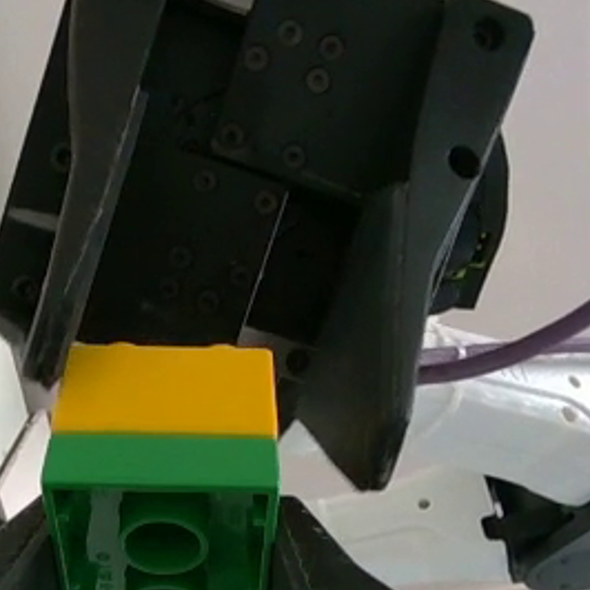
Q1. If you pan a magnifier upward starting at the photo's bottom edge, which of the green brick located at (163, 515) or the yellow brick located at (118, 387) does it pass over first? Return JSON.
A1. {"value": "the green brick"}

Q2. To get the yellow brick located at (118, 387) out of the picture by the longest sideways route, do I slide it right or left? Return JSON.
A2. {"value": "right"}

